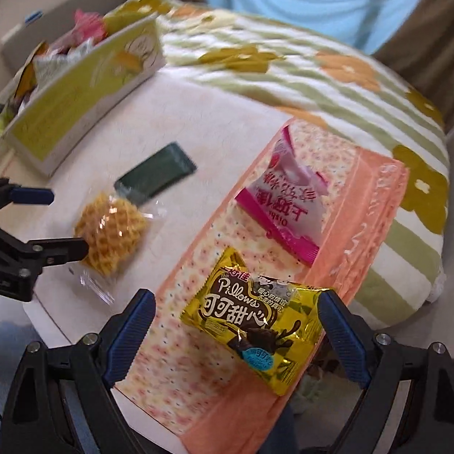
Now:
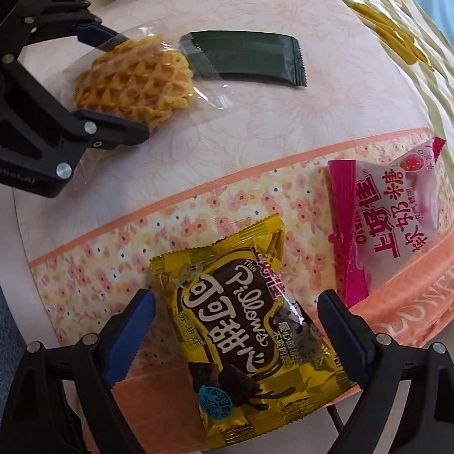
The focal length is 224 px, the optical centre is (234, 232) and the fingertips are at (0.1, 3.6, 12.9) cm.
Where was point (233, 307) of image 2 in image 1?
[229, 299]
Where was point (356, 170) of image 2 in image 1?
[250, 191]
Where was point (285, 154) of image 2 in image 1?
[212, 212]
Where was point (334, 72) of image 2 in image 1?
[208, 143]
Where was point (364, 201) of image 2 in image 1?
[268, 202]
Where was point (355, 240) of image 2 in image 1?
[281, 225]
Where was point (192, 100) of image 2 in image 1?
[146, 221]
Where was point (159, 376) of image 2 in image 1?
[232, 391]
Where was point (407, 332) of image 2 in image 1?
[360, 244]
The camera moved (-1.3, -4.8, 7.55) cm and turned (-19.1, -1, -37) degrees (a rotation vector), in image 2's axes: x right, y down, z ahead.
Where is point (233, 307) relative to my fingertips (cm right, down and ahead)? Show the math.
In image 1: (229, 299)
Lens distortion: small
With the camera's turn undone = (229, 299) rotated by (19.1, 1, 37) degrees = (218, 213)
Disparity in y = 213 - 307 = -94 px
Pixels from centre = 213 - 232 = -19 px
Depth = (focal length * move down - pixels from centre * move ahead) / disparity = (224 * (-4.8) - (-19) * 7.55) / (-94) = (-1075.2 - (-143.45)) / (-94) = -931.75 / (-94) = 9.9 cm
Right of the camera = (x - centre x) * depth / focal length = (233 - 234) * 9.9 / 224 = 0.0 cm
Down from the camera = (y - centre y) * depth / focal length = (307 - 232) * 9.9 / 224 = 3.3 cm
Offset = (right, down, depth) - fingertips = (0.0, 3.3, 9.9) - (0.1, 3.6, 12.9) = (-0.1, -0.3, -3.0) cm
If I closed now, would that point be between the fingertips? maybe
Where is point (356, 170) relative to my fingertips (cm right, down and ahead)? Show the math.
In image 1: (250, 191)
Lens distortion: too large to triangulate
Depth: about 12.3 cm
Right of the camera: about 7.8 cm
Down from the camera: about -4.0 cm
Offset = (right, down, depth) - fingertips = (7.8, -4.0, 12.3) - (0.1, 3.6, 12.9) = (7.7, -7.6, -0.6) cm
If I closed now, would that point be between the fingertips? no
